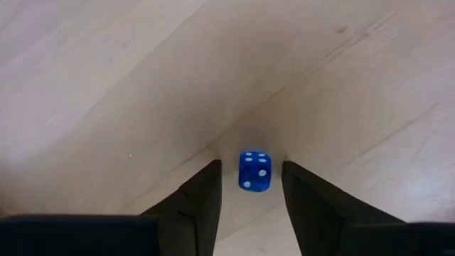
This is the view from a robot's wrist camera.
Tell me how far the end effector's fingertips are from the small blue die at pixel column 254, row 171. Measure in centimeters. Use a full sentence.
The straight-line distance between the gripper tips and the small blue die at pixel column 254, row 171 is 0.8 centimeters.
